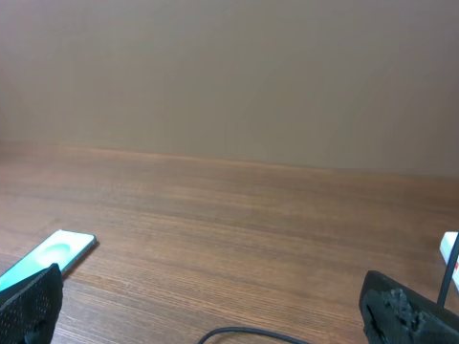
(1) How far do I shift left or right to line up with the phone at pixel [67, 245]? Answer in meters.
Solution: To line the gripper up with the phone at pixel [67, 245], it needs to move 0.193 meters to the left.
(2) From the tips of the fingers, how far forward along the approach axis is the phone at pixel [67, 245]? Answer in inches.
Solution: The axial distance from the jaws to the phone at pixel [67, 245] is 10.1 inches.
